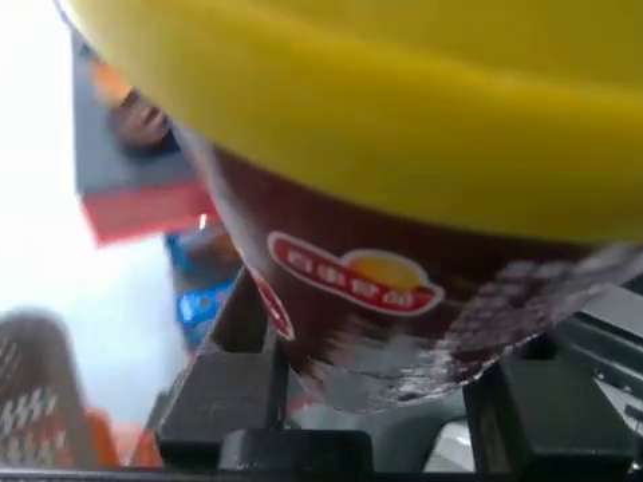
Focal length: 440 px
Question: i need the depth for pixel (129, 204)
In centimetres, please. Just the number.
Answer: 34.9

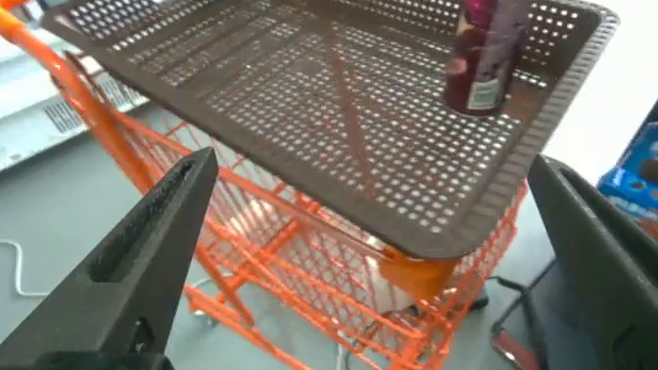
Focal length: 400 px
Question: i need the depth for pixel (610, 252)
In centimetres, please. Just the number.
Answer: 8.8

